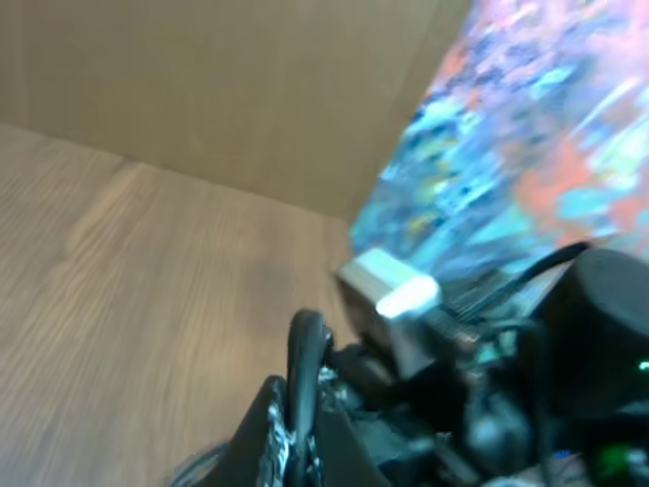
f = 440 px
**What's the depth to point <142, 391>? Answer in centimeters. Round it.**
It's 47 centimeters away.

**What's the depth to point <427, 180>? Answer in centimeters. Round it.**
It's 84 centimeters away.

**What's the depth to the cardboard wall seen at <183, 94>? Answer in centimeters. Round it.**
It's 69 centimeters away.

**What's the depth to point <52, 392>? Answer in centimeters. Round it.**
It's 43 centimeters away.

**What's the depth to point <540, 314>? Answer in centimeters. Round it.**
It's 21 centimeters away.

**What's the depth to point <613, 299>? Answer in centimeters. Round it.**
It's 18 centimeters away.

